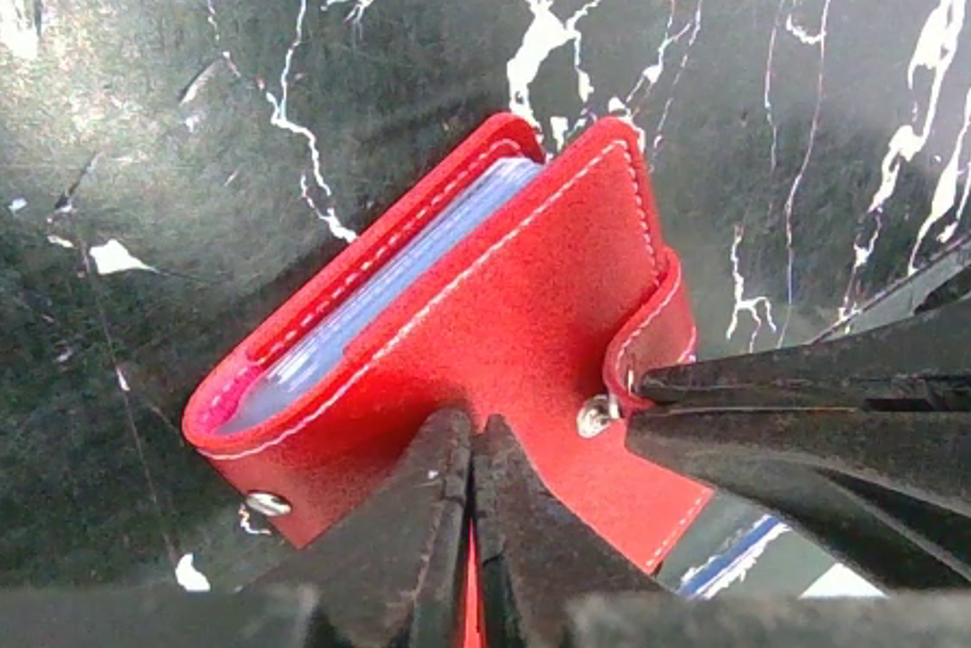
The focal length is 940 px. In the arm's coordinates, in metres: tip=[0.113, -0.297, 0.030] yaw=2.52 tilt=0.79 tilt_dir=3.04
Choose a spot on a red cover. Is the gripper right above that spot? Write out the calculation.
Red cover: pixel (547, 310)
Where the gripper would land: (401, 380)
Offset right in the image ≈ 0.015 m
Offset up in the image ≈ 0.017 m
Image right, in the arm's axes = (cos(yaw), sin(yaw)) = (cos(2.52), sin(2.52)) = (-0.813, 0.582)
Image up, in the arm's axes = (-sin(yaw), cos(yaw)) = (-0.582, -0.813)
Move = offset right × image right + offset up × image up = 0.015 × (-0.813, 0.582) + 0.017 × (-0.582, -0.813) = (-0.022, -0.005) m
Target = tip + move = (0.113, -0.297) + (-0.022, -0.005) = (0.091, -0.302) m
Distance to move = √((-0.022)² + (-0.005)²) = 0.023 m
Lined up (within 0.02 m)? 0.023 ≥ 0.02, so no
